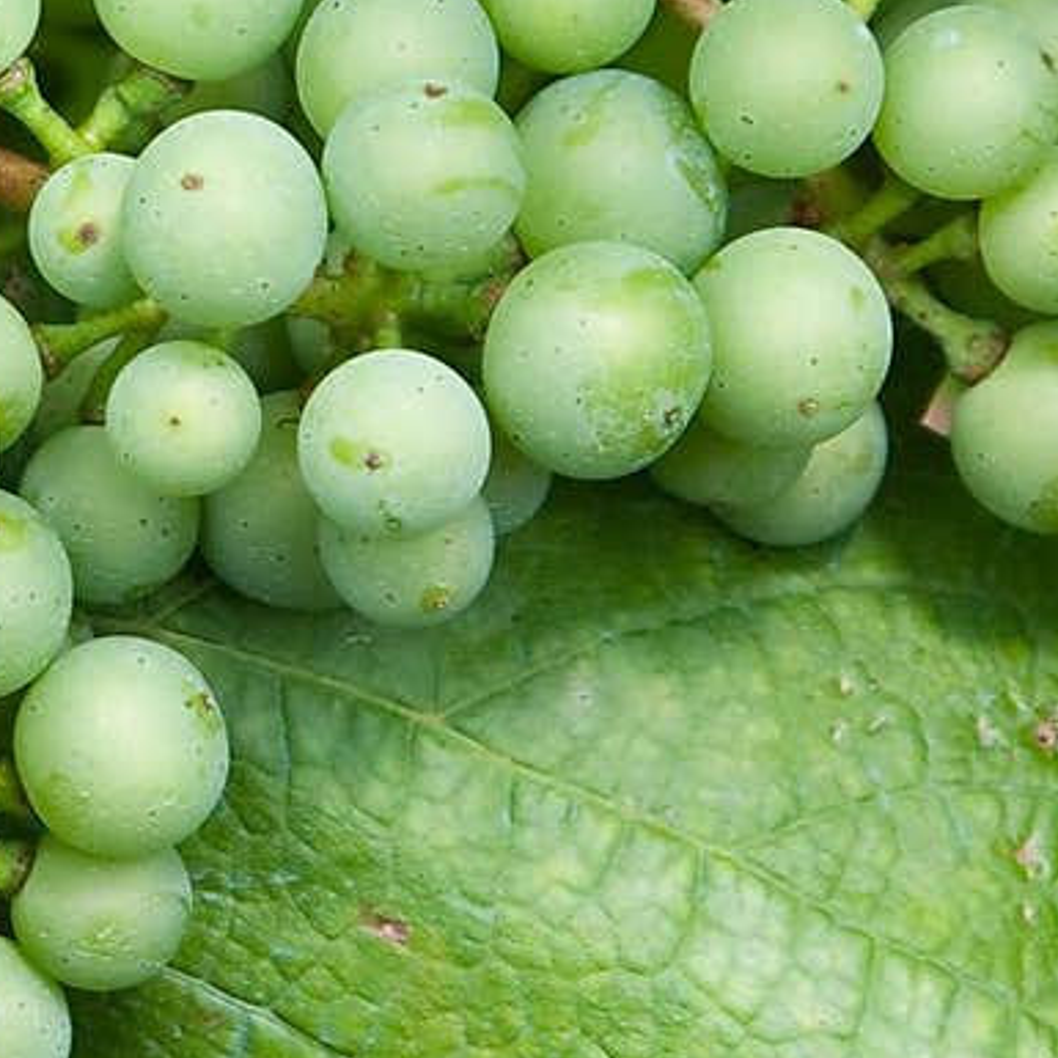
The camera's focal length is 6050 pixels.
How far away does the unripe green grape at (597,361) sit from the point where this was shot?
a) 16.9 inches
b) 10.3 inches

b) 10.3 inches

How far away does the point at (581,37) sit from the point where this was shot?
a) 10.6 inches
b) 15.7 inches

a) 10.6 inches

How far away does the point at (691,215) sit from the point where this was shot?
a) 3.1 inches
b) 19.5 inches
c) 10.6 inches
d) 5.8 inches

c) 10.6 inches

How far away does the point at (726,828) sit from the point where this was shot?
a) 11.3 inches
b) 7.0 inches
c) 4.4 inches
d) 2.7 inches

a) 11.3 inches

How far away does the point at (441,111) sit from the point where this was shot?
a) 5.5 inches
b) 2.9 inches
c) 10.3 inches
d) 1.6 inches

c) 10.3 inches

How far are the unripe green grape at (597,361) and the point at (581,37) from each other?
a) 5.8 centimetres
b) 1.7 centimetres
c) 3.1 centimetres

b) 1.7 centimetres

